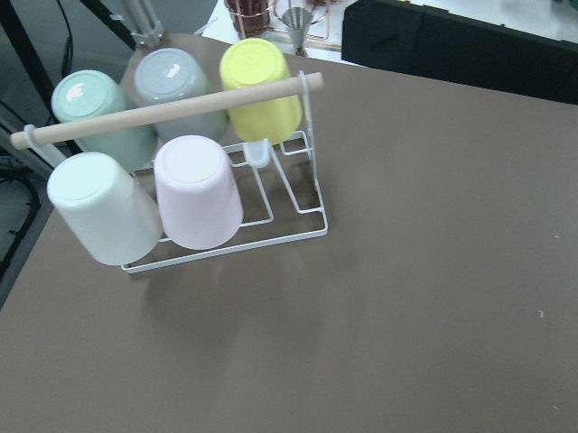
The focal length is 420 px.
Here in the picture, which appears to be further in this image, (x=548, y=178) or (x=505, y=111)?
(x=505, y=111)

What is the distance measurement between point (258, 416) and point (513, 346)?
0.828 ft

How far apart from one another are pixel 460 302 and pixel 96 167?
1.174ft

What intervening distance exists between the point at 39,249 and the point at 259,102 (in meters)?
0.328

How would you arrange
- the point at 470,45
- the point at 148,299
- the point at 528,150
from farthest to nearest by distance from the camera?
the point at 470,45 → the point at 528,150 → the point at 148,299

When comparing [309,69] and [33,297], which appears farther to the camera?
[309,69]

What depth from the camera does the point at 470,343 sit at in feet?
1.335

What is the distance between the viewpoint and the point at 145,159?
41.8 cm

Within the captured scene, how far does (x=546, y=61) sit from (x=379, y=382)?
0.421 m

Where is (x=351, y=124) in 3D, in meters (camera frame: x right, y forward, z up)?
(0.076, 0.513, 0.116)

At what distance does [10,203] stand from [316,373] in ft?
4.424

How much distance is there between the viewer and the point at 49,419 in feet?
1.345

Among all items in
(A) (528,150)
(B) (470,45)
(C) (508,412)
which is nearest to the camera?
(C) (508,412)

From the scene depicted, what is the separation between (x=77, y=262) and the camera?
1.549 ft

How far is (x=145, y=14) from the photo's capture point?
54.4 centimetres

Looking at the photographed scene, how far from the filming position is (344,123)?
0.515 meters

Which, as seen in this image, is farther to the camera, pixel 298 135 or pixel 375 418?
pixel 298 135

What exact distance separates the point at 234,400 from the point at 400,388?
6.25 inches

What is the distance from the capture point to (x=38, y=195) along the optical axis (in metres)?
1.367

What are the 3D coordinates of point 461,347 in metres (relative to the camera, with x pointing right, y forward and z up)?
(0.166, 0.406, -0.125)

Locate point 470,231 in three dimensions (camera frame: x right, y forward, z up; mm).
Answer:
(194, 450, -13)

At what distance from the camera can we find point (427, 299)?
16.79 inches

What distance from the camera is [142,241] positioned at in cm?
36.8
